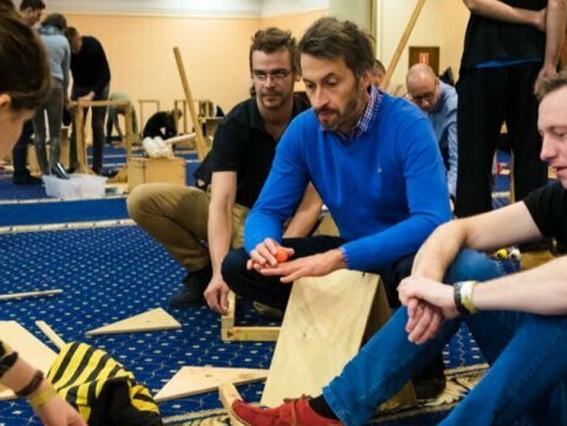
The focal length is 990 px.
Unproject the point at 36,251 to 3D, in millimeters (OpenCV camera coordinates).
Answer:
(-1445, 228, 5701)

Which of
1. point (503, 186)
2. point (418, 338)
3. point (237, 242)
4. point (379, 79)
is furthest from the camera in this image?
point (503, 186)

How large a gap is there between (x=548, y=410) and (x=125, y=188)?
712 centimetres

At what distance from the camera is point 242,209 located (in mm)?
4078

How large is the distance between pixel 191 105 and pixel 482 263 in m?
5.18

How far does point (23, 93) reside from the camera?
1.57 metres

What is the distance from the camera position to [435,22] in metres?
15.1

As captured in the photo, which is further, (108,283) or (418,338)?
(108,283)

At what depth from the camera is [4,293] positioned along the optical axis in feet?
14.8

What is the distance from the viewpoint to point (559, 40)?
14.8 ft

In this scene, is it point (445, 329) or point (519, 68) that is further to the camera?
point (519, 68)

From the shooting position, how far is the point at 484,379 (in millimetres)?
2131

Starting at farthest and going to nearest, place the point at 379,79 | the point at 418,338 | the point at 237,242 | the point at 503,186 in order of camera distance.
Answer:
the point at 503,186 → the point at 237,242 → the point at 379,79 → the point at 418,338

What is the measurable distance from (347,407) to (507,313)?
0.46 metres

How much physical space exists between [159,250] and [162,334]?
6.32 ft

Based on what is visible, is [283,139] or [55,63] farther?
[55,63]

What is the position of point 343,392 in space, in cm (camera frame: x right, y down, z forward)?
(15, 45, 247)

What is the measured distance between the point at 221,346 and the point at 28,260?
2.12 metres

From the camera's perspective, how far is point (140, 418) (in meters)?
2.82

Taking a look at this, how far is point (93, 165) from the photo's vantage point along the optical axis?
11.3 m

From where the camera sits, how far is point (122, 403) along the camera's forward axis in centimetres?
281

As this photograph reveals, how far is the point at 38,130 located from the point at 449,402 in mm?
7048

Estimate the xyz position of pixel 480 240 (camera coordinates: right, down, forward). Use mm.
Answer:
(508, 73, 2570)
